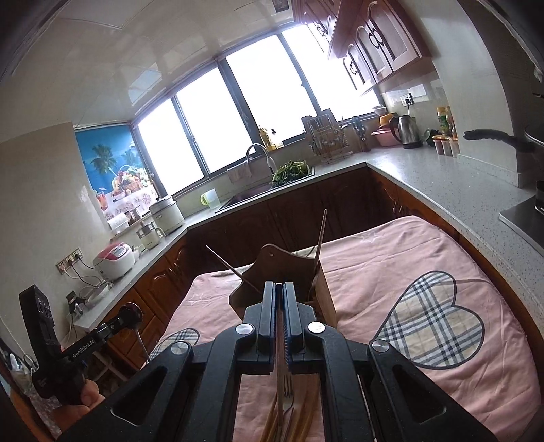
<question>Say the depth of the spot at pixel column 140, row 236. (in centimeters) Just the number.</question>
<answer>142</answer>
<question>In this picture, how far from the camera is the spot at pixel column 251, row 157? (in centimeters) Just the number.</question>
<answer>182</answer>
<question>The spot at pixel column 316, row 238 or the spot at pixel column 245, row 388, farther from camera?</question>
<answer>spot at pixel column 316, row 238</answer>
